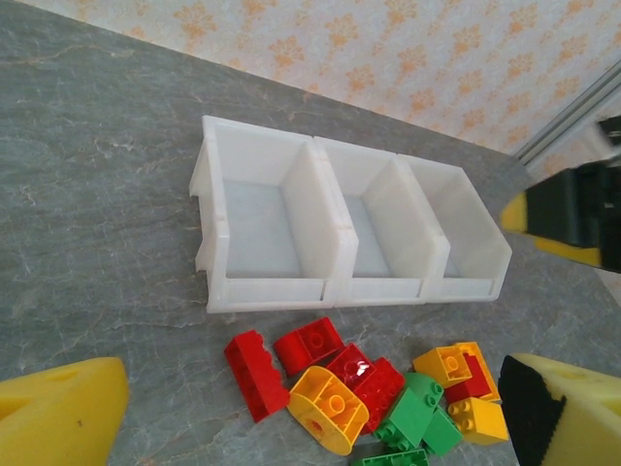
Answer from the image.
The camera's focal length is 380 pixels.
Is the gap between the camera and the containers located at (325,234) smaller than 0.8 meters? yes
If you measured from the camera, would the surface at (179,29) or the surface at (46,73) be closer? the surface at (46,73)
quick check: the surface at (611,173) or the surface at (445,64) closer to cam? the surface at (611,173)
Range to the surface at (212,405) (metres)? 0.292 meters
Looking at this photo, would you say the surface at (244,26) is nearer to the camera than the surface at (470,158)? yes
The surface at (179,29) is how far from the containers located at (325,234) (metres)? 0.400 meters
